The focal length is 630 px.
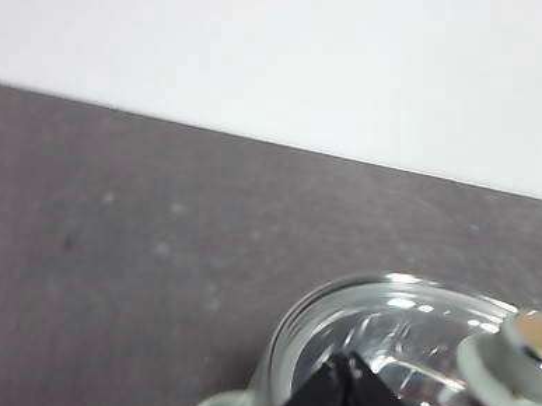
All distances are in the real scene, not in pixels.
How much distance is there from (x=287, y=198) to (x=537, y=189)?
0.451 metres

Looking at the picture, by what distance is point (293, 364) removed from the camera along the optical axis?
316mm

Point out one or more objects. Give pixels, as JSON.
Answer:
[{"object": "lid", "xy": [446, 373]}]

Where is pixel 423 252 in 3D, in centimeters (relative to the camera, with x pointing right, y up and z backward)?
(17.3, -5.6, -70.7)

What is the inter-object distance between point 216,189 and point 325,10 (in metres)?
0.252

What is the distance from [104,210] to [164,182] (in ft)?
0.281

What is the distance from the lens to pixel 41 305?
484mm

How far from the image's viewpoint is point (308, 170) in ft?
2.623

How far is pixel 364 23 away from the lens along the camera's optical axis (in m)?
0.773

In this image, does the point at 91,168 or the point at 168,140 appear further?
the point at 168,140

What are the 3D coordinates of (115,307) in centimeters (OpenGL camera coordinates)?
(-11.9, -8.1, -50.3)

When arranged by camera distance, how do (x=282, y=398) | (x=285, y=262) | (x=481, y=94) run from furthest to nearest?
(x=481, y=94), (x=285, y=262), (x=282, y=398)

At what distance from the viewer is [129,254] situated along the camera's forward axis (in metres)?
0.562

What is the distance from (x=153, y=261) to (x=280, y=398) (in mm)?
299

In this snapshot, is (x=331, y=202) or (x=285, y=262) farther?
(x=331, y=202)

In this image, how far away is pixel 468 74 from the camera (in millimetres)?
830

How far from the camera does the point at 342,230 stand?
69.8 cm

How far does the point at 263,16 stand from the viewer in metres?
0.753
